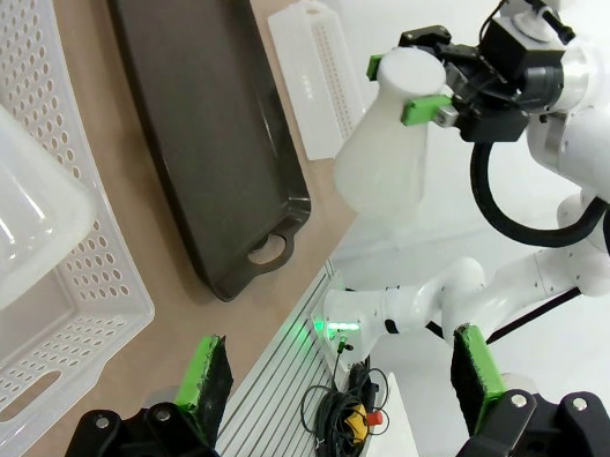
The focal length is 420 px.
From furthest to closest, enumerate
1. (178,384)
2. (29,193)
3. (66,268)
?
(178,384), (66,268), (29,193)

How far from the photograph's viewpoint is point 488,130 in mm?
303

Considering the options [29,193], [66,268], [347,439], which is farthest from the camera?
[347,439]

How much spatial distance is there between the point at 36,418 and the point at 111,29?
0.348 meters

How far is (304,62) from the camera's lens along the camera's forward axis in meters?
0.673

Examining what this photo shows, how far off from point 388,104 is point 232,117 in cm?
27.0

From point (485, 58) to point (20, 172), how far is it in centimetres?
36.6

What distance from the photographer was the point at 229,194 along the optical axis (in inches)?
19.73

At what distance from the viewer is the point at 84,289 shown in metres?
0.275

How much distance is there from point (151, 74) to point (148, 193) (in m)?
0.128

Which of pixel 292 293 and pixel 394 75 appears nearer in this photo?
pixel 394 75

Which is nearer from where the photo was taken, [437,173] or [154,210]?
[154,210]

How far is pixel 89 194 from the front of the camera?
0.224 meters

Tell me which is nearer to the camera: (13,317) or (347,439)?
(13,317)

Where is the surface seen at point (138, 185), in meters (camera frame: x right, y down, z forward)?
(-0.157, -0.040, 0.370)

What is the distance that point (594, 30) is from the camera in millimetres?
1193

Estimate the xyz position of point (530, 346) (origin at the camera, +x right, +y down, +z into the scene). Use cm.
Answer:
(102.4, 54.9, 166.8)

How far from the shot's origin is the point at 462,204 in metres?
1.684

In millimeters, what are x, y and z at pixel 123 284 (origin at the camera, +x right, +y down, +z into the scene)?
(-122, 38, 260)

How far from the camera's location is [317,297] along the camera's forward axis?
1025 millimetres

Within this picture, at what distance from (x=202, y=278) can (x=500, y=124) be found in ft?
1.038

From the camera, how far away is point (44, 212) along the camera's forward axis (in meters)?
0.187

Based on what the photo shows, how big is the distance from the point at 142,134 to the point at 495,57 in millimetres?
337
